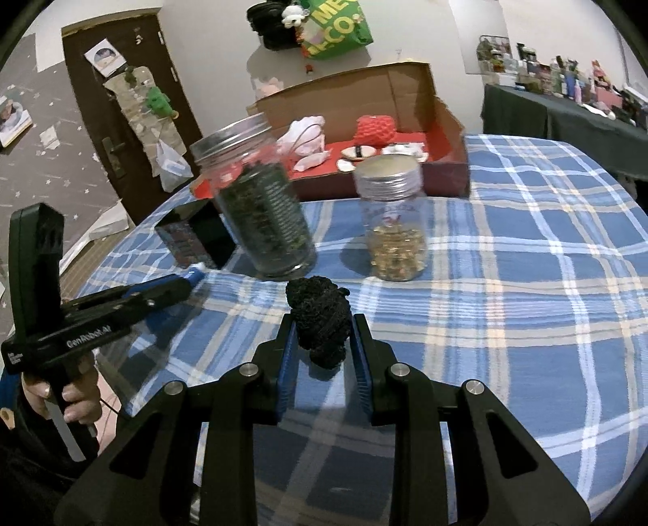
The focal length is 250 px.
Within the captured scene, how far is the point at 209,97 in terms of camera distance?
1327 mm

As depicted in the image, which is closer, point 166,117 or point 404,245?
point 404,245

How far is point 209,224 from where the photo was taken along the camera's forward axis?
0.232 m

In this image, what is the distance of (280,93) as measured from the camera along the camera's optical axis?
1.390ft

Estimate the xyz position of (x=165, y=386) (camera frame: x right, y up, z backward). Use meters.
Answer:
(-0.051, -0.042, -0.063)

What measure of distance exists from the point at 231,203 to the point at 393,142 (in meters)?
0.318

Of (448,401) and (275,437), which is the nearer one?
(448,401)

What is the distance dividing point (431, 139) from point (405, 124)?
85mm

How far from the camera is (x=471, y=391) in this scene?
61 mm

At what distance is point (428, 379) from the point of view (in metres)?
0.070

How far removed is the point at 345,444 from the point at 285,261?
13.3 cm

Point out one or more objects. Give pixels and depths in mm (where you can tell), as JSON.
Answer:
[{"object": "cluttered side table", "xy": [567, 109]}, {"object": "black fuzzy soft ball", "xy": [321, 320], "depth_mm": 104}]

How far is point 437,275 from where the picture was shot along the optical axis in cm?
16.1

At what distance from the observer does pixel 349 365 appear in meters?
0.132

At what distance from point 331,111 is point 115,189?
1262 millimetres

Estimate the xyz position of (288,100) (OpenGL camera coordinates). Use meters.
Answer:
(-0.067, 0.320, -0.430)

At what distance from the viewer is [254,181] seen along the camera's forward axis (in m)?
0.150
